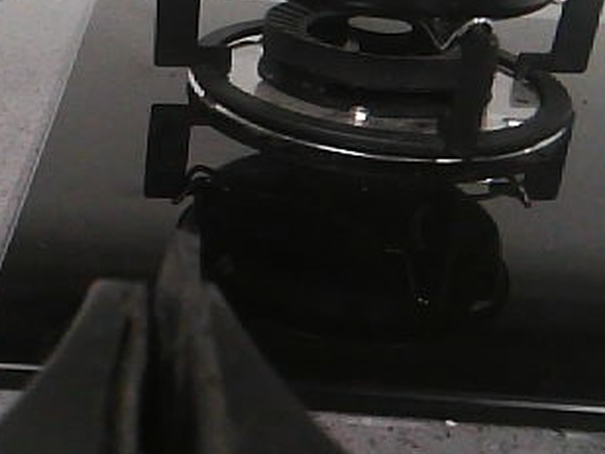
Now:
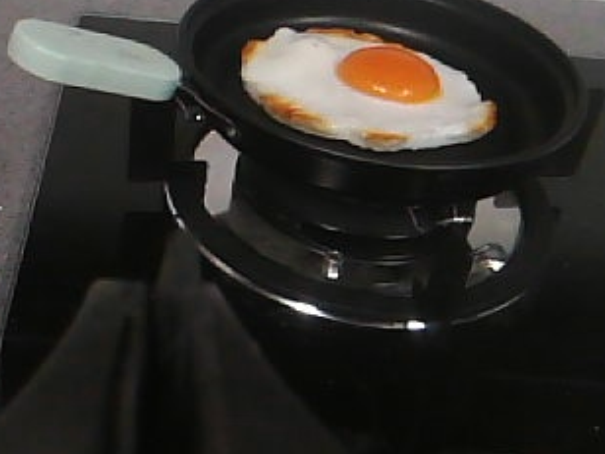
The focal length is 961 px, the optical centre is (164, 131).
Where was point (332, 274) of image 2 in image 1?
[359, 123]
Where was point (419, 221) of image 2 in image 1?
[440, 47]
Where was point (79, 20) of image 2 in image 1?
out of view
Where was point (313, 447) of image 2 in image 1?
on the gripper
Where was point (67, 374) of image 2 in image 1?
on the gripper
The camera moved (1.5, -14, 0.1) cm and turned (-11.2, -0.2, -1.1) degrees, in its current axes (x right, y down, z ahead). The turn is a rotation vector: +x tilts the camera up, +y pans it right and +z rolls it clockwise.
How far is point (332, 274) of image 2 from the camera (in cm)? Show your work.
In image 1: (359, 123)
Lens distortion: small
Without the rotation = (359, 123) rotated by (11.2, 0.2, 1.1) degrees = (369, -64)
Parallax in y = -64 − 274 = -338 px
Pixels from centre = -64 − 131 = -195 px
Depth = (focal length × move down − pixels from centre × move ahead) / parallax = (961 × (-14) − (-195) × 0.1) / (-338) = (-13454 − (-19.5)) / (-338) = -13434.5 / (-338) = 39.7 cm
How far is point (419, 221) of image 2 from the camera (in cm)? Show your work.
In image 1: (440, 47)
Lens distortion: small
Without the rotation = (440, 47) rotated by (11.2, 0.2, 1.1) degrees = (457, -143)
Parallax in y = -143 − 221 = -364 px
Pixels from centre = -143 − 131 = -274 px
Depth = (focal length × move down − pixels from centre × move ahead) / parallax = (961 × (-14) − (-274) × 0.1) / (-364) = (-13454 − (-27.4)) / (-364) = -13426.6 / (-364) = 36.9 cm
